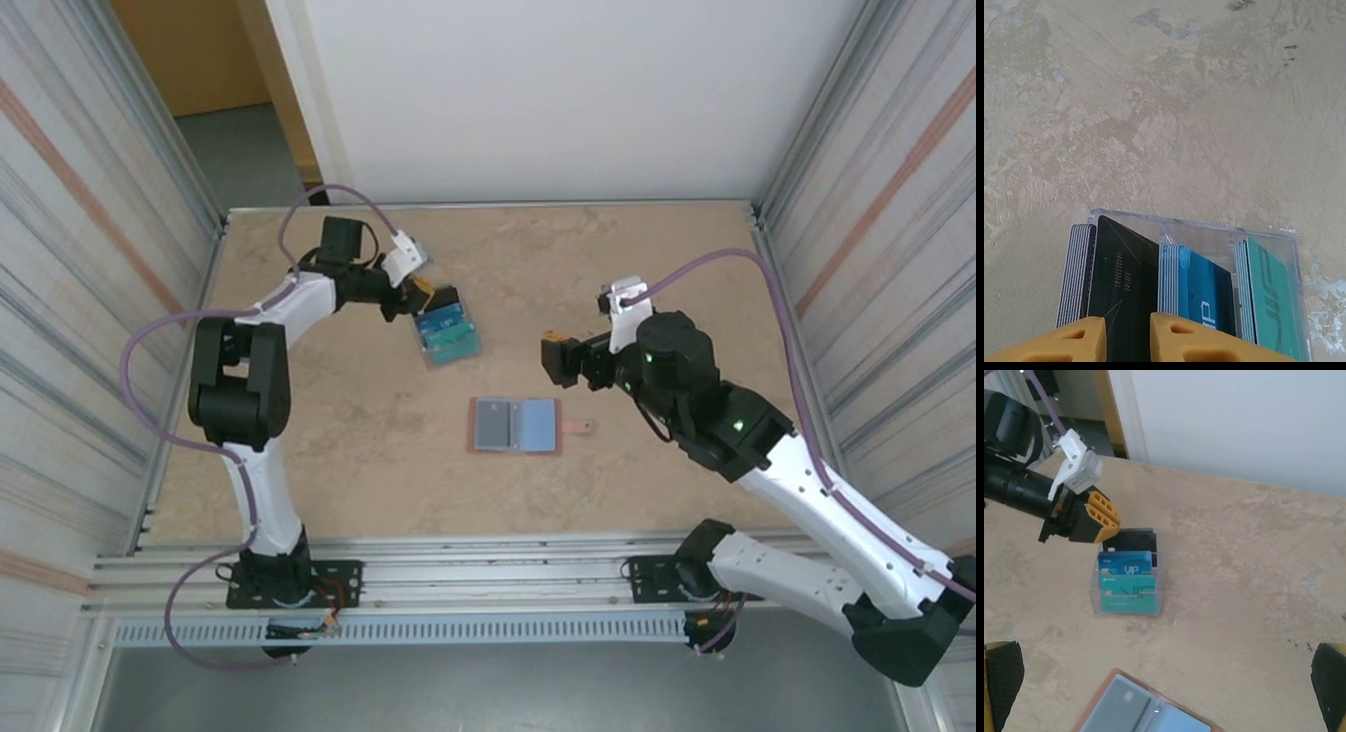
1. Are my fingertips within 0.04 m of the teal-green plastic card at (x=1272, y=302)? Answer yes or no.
no
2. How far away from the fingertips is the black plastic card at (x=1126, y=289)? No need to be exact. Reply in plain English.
The black plastic card at (x=1126, y=289) sits 0.05 m from the gripper's fingertips.
